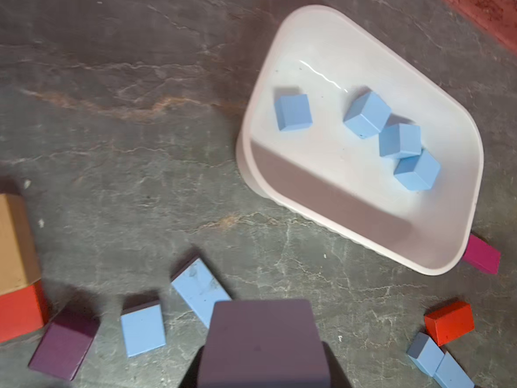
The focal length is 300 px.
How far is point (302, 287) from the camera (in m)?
0.294
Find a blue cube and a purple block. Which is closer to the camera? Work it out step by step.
Blue cube: pixel (367, 114), depth: about 29.6 cm
Purple block: pixel (71, 331), depth: about 19.9 cm
Comparison: 19.9 < 29.6
Answer: purple block
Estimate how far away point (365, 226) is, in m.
0.321
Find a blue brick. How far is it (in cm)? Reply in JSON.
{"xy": [455, 382], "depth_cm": 33.6}
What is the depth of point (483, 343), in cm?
37.7
